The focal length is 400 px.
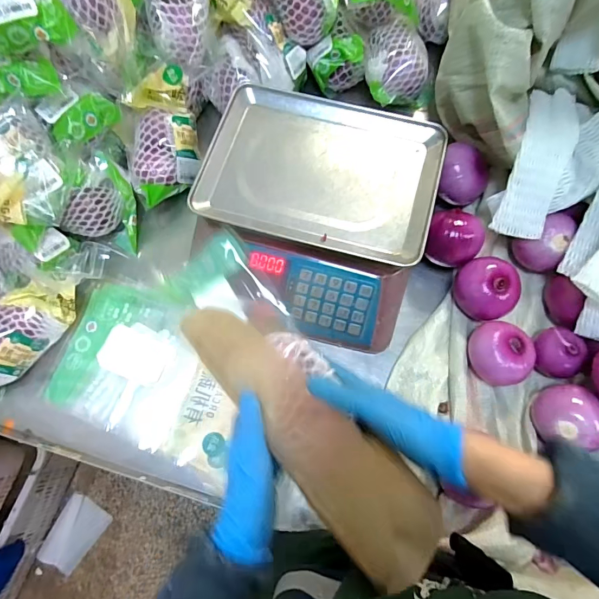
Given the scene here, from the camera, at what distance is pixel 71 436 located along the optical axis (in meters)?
0.572

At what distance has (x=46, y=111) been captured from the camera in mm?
590

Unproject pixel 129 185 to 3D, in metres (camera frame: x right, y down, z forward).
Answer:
(-0.273, -0.182, 0.637)

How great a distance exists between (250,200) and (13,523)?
46.42 inches

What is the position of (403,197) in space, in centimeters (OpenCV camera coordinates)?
(14.8, -14.5, 57.6)

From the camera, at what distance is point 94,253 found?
1.977ft

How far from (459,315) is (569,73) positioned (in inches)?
15.60

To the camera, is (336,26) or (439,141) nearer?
(439,141)

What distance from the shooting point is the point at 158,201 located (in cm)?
65.8

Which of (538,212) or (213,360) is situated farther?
(538,212)

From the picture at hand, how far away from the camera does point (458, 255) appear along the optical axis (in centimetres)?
58.9

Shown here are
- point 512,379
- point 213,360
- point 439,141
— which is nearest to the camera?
point 213,360

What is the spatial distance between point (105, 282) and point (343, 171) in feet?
1.357

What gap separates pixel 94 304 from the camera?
2.069 ft

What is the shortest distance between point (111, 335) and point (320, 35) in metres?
0.619

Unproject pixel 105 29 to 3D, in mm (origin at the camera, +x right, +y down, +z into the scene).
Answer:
(-280, -390, 578)

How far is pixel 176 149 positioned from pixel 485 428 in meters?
0.627

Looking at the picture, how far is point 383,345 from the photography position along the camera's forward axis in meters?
0.596

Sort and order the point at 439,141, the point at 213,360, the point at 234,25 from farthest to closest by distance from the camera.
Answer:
1. the point at 234,25
2. the point at 439,141
3. the point at 213,360

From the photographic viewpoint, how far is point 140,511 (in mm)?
1339

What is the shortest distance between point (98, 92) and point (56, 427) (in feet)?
1.689

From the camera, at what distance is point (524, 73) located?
0.528m

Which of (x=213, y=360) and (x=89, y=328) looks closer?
(x=213, y=360)
